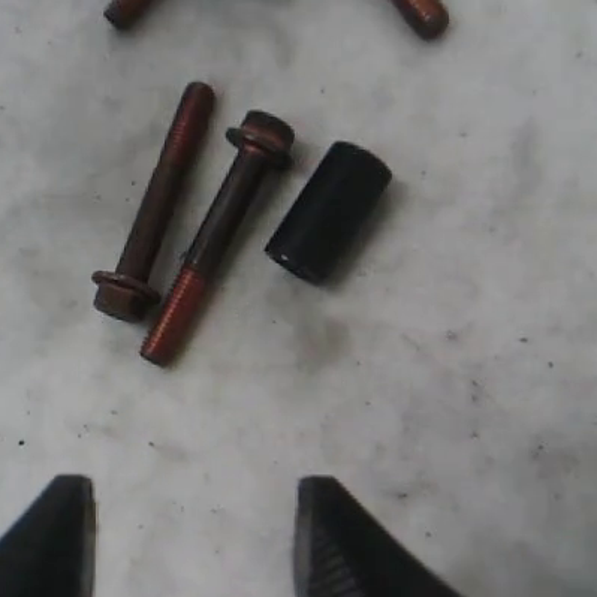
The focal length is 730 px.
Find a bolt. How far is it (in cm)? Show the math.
Position in the image: (262, 141)
Edges: (174, 359), (271, 115)
Size in pixels = √((271 − 174)² + (359 − 115)²) = 263 px
Real size ≈ 7.3 cm
Distance from the camera = focal length × real size ÷ size in pixels = 730 × 7.3 ÷ 263 = 20.3 cm
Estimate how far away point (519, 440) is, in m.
0.170
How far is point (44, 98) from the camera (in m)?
0.252
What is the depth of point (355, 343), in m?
0.190
